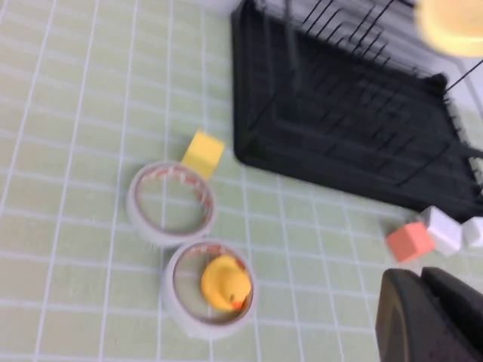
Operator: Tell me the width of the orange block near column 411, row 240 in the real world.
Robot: Looks like 48mm.
